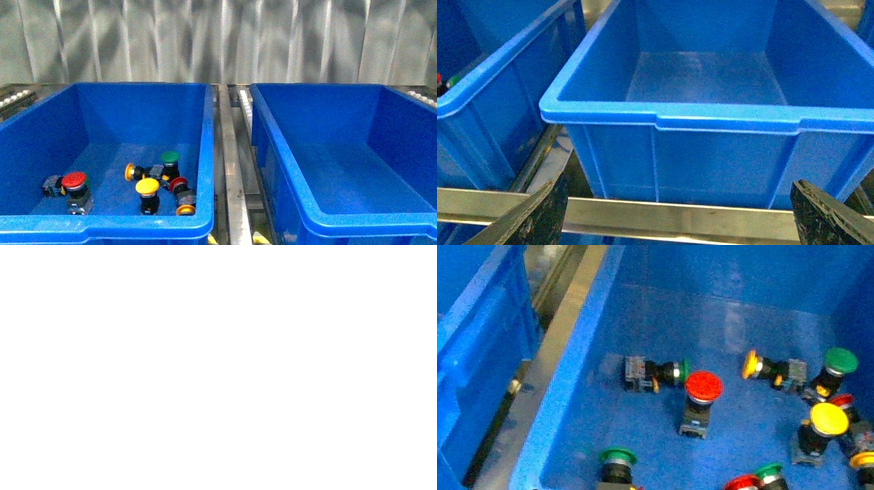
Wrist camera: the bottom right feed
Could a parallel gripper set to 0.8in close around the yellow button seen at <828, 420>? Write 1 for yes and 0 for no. 0
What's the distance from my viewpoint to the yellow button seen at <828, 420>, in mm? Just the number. 414
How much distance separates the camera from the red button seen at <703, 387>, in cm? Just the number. 42.5
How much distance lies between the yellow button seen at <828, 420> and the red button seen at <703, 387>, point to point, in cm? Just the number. 13.0
